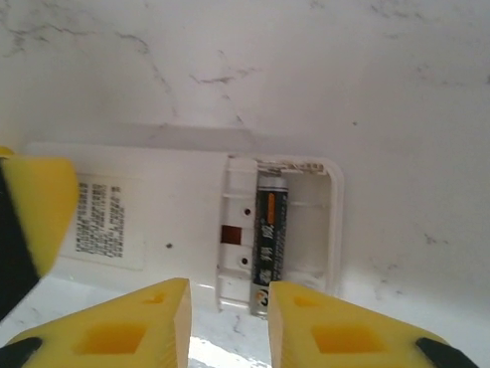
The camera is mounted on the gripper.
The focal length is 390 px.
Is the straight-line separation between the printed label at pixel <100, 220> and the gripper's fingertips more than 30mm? yes
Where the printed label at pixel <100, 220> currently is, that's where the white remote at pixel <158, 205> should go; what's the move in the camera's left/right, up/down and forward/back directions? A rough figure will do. left 22mm, down 7mm, forward 8mm
